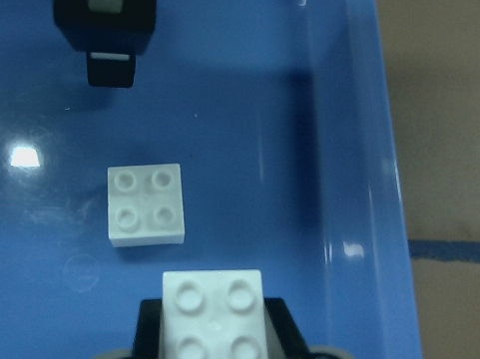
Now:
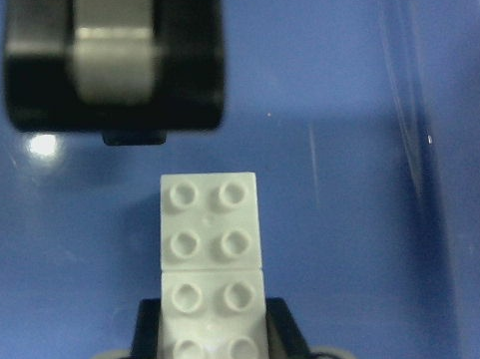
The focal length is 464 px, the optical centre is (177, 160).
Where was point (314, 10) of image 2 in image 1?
[236, 41]
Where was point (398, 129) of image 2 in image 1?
[292, 134]
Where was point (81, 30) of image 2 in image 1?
moved
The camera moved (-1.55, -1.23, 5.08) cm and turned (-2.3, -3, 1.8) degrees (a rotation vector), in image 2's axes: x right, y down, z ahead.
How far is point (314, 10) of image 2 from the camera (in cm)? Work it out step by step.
In image 1: (236, 41)
Lens distortion: small
Corrected for the turn = (236, 41) rotated by (2.3, 3, -1.8) degrees = (258, 18)
Disparity in x = 258 - 314 = -56 px
Pixels from centre = 258 - 177 = 81 px
Depth = (focal length * move right - pixels from centre * move ahead) / disparity = (464 * (-1.55) - 81 * 5.08) / (-56) = (-719.2 - 411.48) / (-56) = -1130.68 / (-56) = 20.2 cm
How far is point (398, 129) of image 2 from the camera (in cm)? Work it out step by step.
In image 1: (292, 134)
Lens distortion: small
Corrected for the turn = (292, 134) rotated by (2.3, 3, -1.8) degrees = (317, 111)
Disparity in x = 317 - 398 = -81 px
Pixels from centre = 317 - 177 = 140 px
Depth = (focal length * move right - pixels from centre * move ahead) / disparity = (464 * (-1.55) - 140 * 5.08) / (-81) = (-719.2 - 711.2) / (-81) = -1430.4 / (-81) = 17.7 cm
